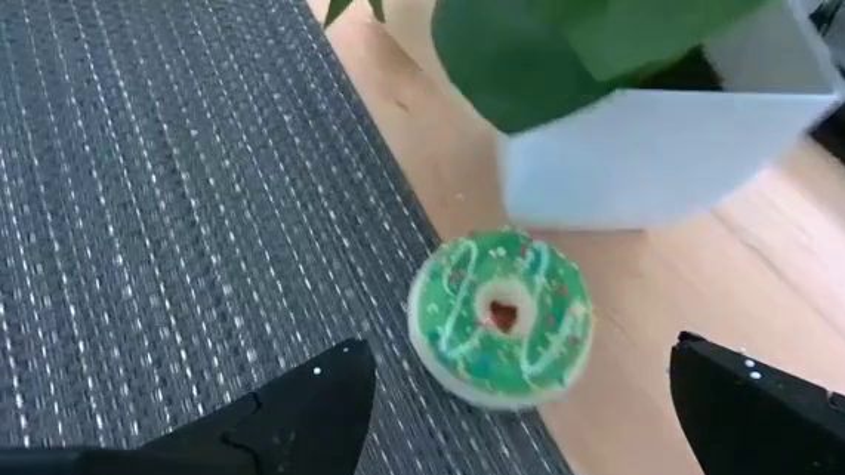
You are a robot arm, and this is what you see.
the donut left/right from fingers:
0.5 cm left.
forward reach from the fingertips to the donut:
2.2 cm.
